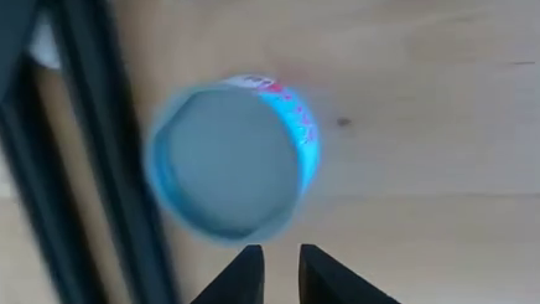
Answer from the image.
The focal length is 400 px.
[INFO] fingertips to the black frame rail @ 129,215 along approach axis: 84 millimetres.
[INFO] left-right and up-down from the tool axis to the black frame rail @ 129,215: 65 millimetres to the left and 22 millimetres down.
